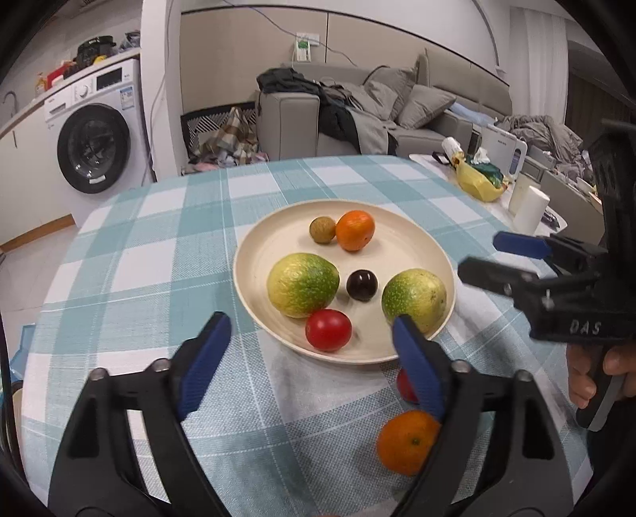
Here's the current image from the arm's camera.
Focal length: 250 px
| closest between pixel <382, 172> and pixel <448, 170> | pixel <382, 172> |
| farther from lens, pixel <282, 247> or pixel <366, 57> | pixel <366, 57> |
| pixel <416, 59> depth (from camera) (centimeters) | 155 |
| range to pixel <425, 368> (centimeters) | 7 |
| depth to pixel <115, 189> (centimeters) | 96 |
| estimated 3D distance, pixel <366, 57> to pixel <115, 189> (centimeters) | 197 |
